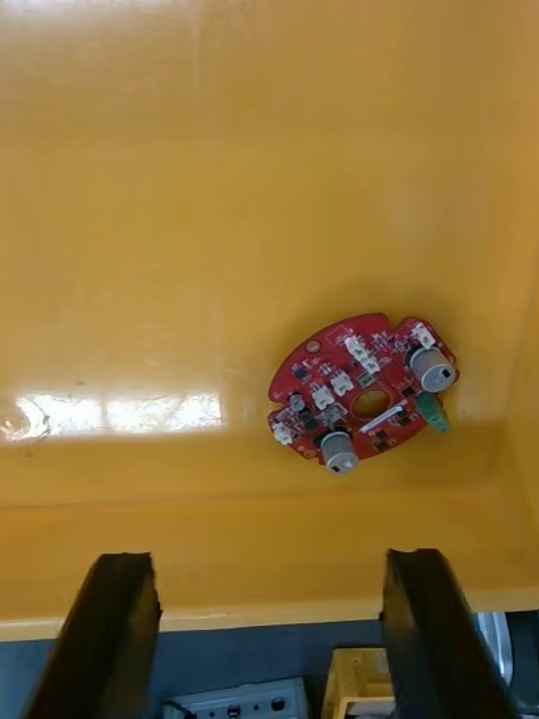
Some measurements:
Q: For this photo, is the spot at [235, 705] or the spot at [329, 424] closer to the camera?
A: the spot at [329, 424]
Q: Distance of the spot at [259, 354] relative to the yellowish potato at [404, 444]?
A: I don't see any yellowish potato in this image.
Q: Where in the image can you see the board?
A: [361, 391]
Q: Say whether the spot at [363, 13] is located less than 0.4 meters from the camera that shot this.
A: yes
